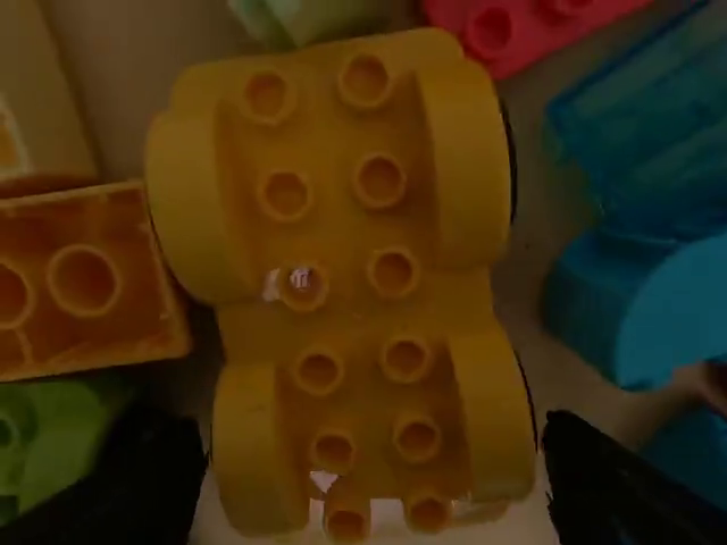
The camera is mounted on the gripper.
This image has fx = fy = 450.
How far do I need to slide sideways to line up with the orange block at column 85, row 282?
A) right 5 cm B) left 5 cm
B)
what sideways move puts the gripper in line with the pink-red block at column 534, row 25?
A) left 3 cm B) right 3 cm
B)
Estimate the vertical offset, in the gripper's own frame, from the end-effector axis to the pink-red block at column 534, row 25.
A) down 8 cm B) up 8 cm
B)
